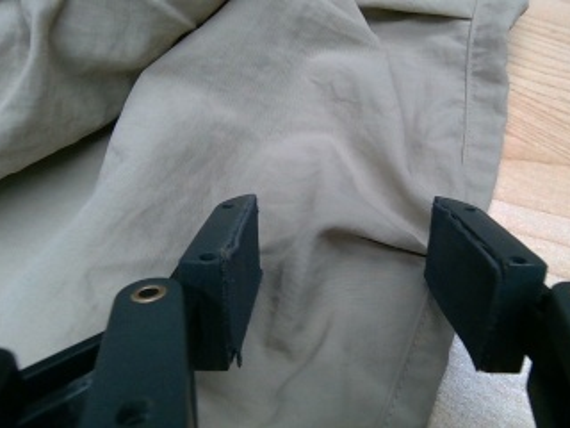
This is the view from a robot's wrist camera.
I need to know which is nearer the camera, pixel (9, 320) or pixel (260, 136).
Pixel (9, 320) sits closer.
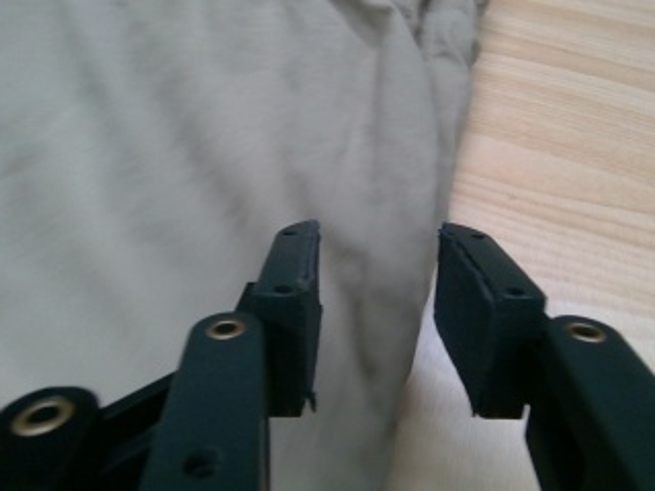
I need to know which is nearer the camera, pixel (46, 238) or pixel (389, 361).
Pixel (389, 361) sits closer.
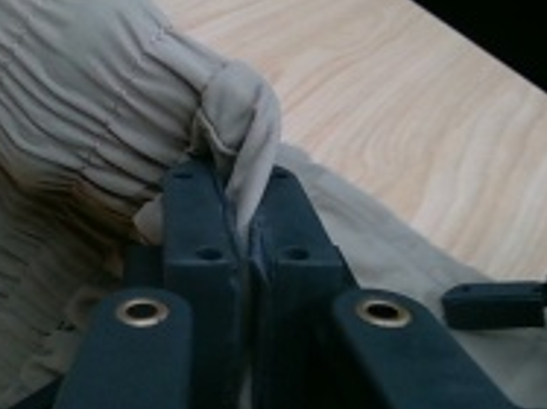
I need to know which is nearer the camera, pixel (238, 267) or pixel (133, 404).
Pixel (133, 404) sits closer.
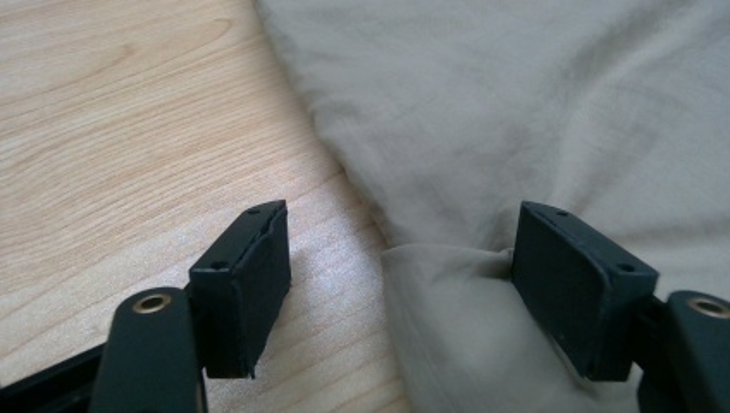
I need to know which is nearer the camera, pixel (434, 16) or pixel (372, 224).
Pixel (372, 224) sits closer.
